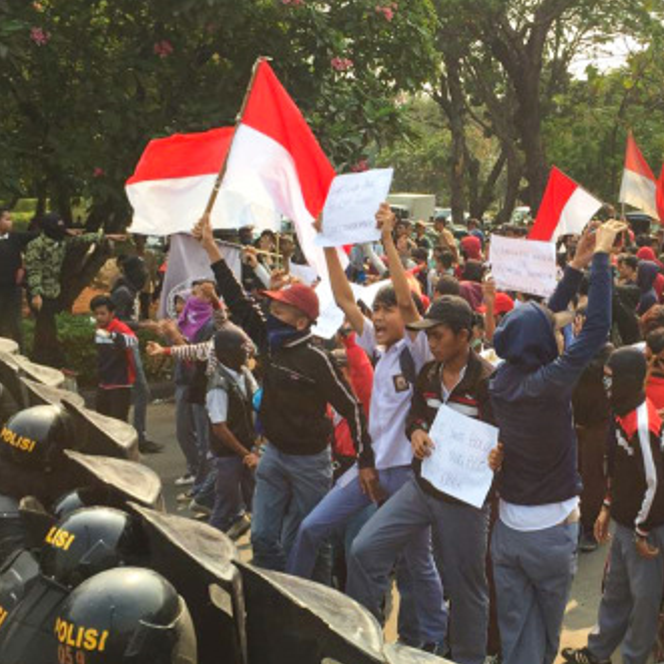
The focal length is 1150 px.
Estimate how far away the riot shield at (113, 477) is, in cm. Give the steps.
Edges: (67, 460), (162, 484)
Actual size ≈ 35.0 cm
Size in pixels = √((162 - 67)² + (484 - 460)²) = 98 px
Depth = focal length · actual size / size in pixels = 1150 · 35.0 / 98 = 410.7 cm
